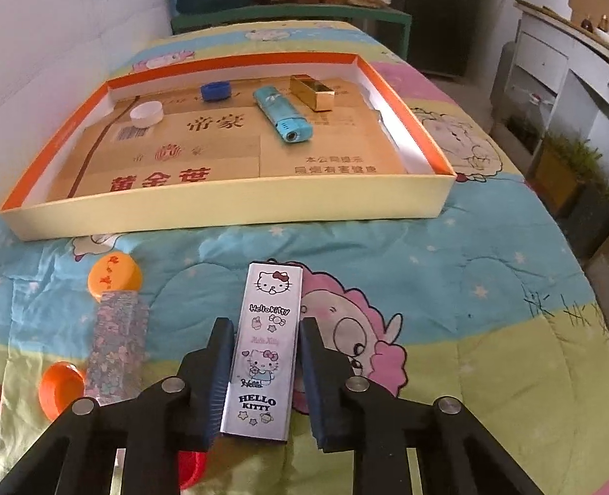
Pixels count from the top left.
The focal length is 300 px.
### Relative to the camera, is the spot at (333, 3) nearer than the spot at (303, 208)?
Nope.

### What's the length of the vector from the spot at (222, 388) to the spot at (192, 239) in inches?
Roughly 3.7 inches in a straight line.

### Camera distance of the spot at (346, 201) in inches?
It's 6.3 inches away.

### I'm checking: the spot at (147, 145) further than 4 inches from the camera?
Yep.

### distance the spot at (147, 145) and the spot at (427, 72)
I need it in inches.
roughly 85.6 inches

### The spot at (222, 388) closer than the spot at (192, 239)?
Yep.

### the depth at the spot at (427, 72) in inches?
Looks like 69.2 inches.

